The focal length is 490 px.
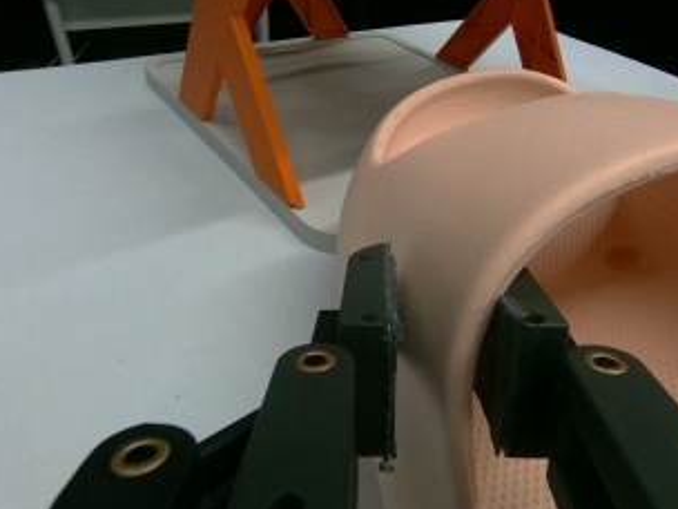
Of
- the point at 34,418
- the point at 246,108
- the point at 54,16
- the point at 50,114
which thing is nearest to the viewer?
the point at 34,418

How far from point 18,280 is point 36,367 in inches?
2.01

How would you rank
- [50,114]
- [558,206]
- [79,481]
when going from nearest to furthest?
[79,481] < [558,206] < [50,114]

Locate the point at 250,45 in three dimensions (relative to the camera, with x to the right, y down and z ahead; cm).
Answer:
(-4.0, -9.7, 22.9)

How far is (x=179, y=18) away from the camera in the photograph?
6.324 feet

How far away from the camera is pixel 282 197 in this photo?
0.805ft

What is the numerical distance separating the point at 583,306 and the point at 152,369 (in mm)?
160

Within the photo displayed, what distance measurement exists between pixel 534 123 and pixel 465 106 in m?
0.081

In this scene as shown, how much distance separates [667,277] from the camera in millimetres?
162

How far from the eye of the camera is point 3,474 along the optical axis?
15.2 centimetres

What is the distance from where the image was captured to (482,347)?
0.081 meters

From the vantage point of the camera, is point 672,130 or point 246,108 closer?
point 672,130

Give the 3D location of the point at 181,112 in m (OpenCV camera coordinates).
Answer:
(-0.103, -0.094, 0.331)

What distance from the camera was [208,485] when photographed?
2.59 inches

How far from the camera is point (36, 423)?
16.5 cm

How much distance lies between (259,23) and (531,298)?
2214mm

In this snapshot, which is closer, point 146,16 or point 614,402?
point 614,402

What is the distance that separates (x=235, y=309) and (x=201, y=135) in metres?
0.151

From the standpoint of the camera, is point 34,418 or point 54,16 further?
point 54,16

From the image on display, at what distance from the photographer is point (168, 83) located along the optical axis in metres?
0.353

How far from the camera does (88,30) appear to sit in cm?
178.2

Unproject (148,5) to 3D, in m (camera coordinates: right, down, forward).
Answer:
(-0.692, -0.913, 1.841)

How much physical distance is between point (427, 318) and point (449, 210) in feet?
0.071
